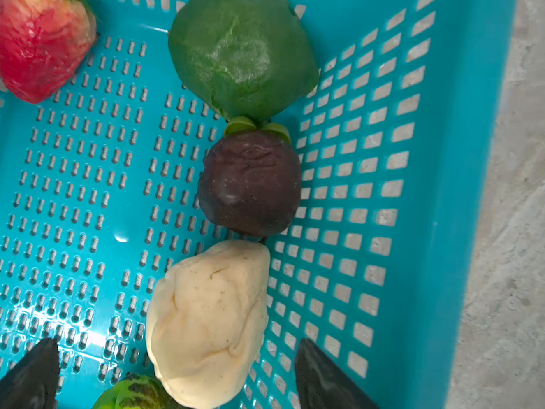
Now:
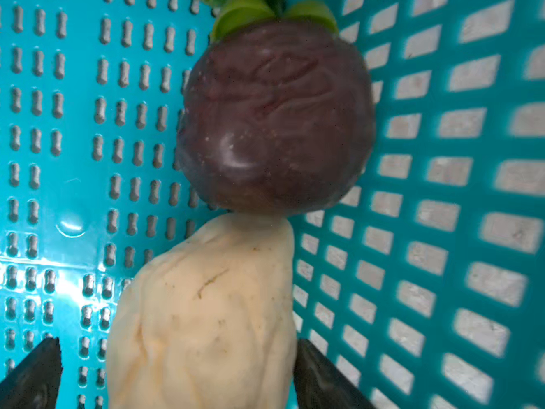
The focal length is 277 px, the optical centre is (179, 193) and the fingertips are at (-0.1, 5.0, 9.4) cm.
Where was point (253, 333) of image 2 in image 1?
[240, 302]
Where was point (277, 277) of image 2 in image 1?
[257, 275]
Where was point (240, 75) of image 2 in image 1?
[233, 154]
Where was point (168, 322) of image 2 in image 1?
[191, 290]
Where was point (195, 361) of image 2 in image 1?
[206, 311]
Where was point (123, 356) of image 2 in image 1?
[163, 308]
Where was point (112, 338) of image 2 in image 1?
[155, 300]
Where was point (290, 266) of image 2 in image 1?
[265, 271]
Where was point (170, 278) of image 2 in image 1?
[193, 268]
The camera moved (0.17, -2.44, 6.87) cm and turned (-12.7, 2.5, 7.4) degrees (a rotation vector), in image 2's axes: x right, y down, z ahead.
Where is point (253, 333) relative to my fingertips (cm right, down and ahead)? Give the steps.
Match in image 1: (240, 302)
Lens distortion: small
Corrected for the turn = (240, 302) rotated by (12.7, -2.5, -7.4) degrees = (233, 228)
Parallax in y = 228 - 333 = -105 px
Pixels from centre = 228 - 193 = 35 px
Depth = (focal length * move down - pixels from centre * move ahead) / parallax = (277 * (-2.44) - 35 * 6.87) / (-105) = (-675.88 - 240.45) / (-105) = -916.33 / (-105) = 8.7 cm
Right of the camera ~ 2.3 cm
Down from the camera ~ 4.1 cm
Offset = (right, down, depth) - fingertips = (2.3, 4.1, 8.7) - (-0.1, 5.0, 9.4) = (2.4, -0.9, -0.7) cm
If I closed now, would that point be between the fingertips? maybe
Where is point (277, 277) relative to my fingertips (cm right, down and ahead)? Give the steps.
Match in image 1: (257, 275)
Lens distortion: small
Corrected for the turn = (257, 275) rotated by (12.7, -2.5, -7.4) degrees = (247, 202)
Parallax in y = 202 - 277 = -75 px
Pixels from centre = 202 - 193 = 9 px
Depth = (focal length * move down - pixels from centre * move ahead) / parallax = (277 * (-2.44) - 9 * 6.87) / (-75) = (-675.88 - 61.83) / (-75) = -737.71 / (-75) = 9.8 cm
Right of the camera ~ 3.5 cm
Down from the camera ~ 2.8 cm
Offset = (right, down, depth) - fingertips = (3.5, 2.8, 9.8) - (-0.1, 5.0, 9.4) = (3.6, -2.2, 0.4) cm
If I closed now, would that point be between the fingertips? no
